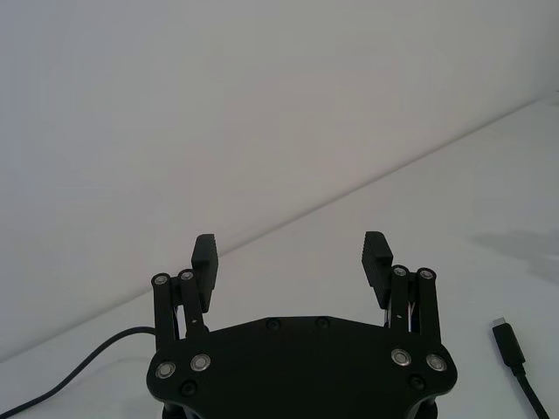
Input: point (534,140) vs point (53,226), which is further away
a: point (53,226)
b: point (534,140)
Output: b
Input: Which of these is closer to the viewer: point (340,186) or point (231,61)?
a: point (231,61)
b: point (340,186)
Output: a
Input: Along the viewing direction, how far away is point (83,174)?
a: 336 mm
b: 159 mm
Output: a
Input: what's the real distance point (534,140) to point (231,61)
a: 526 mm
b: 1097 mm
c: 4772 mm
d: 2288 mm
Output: a
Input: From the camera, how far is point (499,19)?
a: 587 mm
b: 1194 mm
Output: a
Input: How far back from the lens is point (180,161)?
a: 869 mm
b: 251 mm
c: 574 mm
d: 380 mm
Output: d
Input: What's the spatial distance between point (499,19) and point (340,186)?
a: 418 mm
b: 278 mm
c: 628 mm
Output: a
